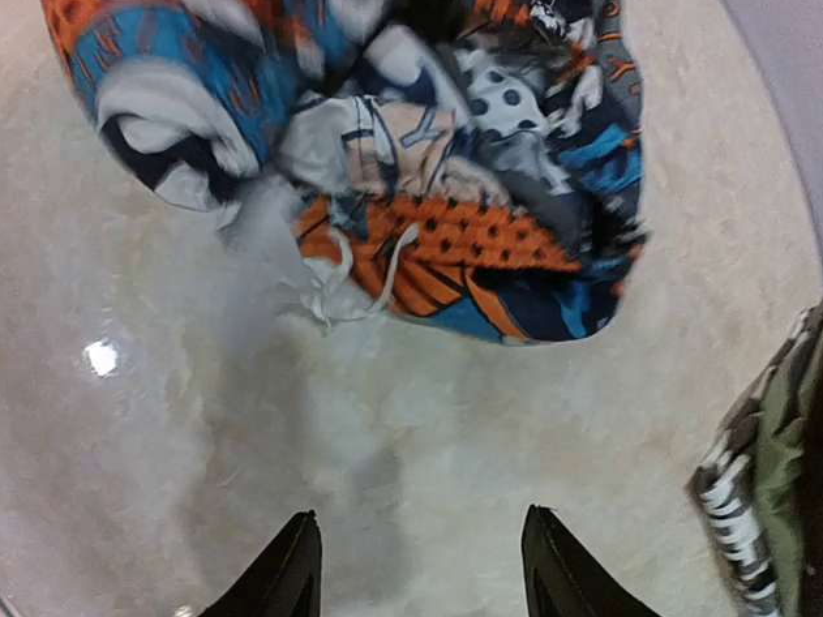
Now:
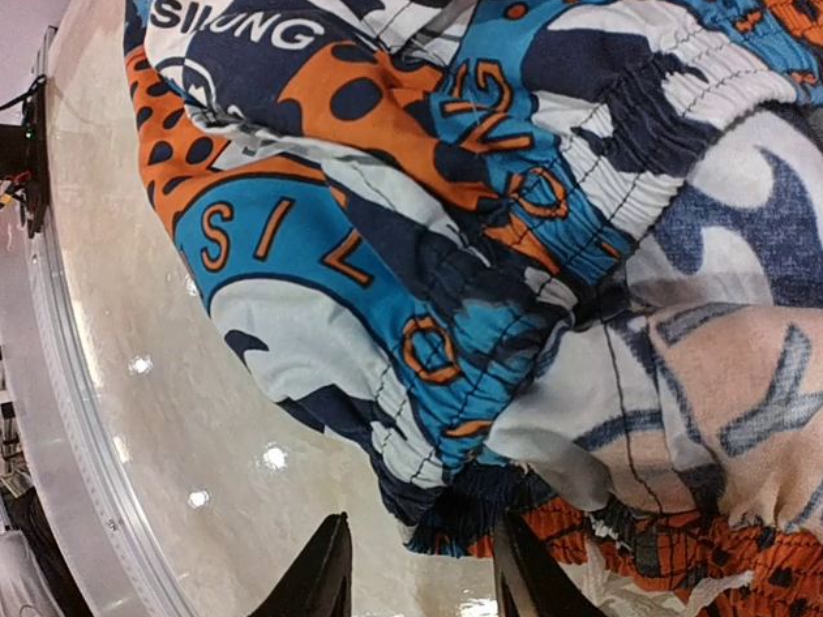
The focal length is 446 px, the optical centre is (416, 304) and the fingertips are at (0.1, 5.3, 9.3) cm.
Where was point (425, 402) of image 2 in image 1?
[246, 130]
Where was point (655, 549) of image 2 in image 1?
[365, 221]
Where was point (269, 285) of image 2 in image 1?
[149, 69]
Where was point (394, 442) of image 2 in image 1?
[230, 154]
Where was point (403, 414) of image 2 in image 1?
[231, 137]
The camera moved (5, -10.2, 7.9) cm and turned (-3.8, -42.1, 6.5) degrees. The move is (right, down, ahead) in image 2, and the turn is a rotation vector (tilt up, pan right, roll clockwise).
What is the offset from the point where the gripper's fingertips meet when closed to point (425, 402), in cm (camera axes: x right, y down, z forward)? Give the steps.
Match in image 1: (246, 130)
Lens distortion: significant, but it mostly cancels in the depth
Without the rotation = (246, 130) rotated by (3.8, 42.1, -6.5) degrees = (567, 98)
Shift in y = 98 − 402 = -304 px
Pixels from centre = 98 − 304 = -206 px
Depth = (focal length × move down − pixels from centre × move ahead) / shift = (446 × (-10.2) − (-206) × 7.9) / (-304) = (-4549.2 − (-1627.4)) / (-304) = -2921.8 / (-304) = 9.6 cm
Right of the camera = (x − centre x) × depth / focal length = (425 − 416) × 9.6 / 446 = 0.2 cm
Down from the camera = (y − centre y) × depth / focal length = (402 − 304) × 9.6 / 446 = 2.1 cm
Offset = (right, down, depth) − fingertips = (0.2, 2.1, 9.6) − (0.1, 5.3, 9.3) = (0.1, -3.2, 0.3) cm
Between the fingers? no
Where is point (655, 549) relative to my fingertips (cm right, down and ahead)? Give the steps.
Match in image 1: (365, 221)
Lens distortion: too large to triangulate
Estimated depth ≈ 7.4 cm
Right of the camera ≈ 5.0 cm
Down from the camera ≈ 5.1 cm
Offset = (right, down, depth) − fingertips = (5.0, 5.1, 7.4) − (0.1, 5.3, 9.3) = (4.9, -0.2, -1.9) cm
Between the fingers? maybe
